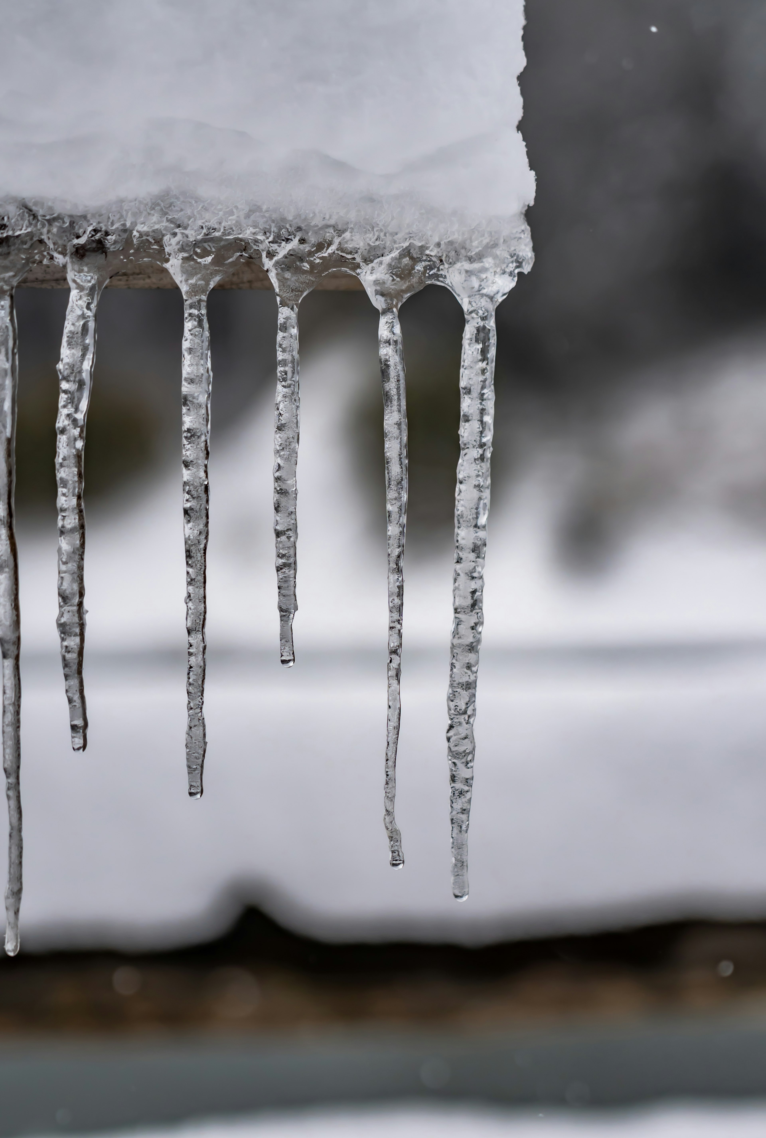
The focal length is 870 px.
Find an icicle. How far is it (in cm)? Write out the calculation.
Location: (394, 437)
Edge pixels: (394, 251), (394, 865)
Span in pixels = 865 − 251 = 614 px
Actual span ≈ 25.0 cm
Depth = focal length × actual span ÷ span in pixels = 870 × 25.0 ÷ 614 = 35.4 cm
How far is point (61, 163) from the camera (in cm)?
30.2
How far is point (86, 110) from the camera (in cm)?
29.6
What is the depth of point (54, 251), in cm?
32.1
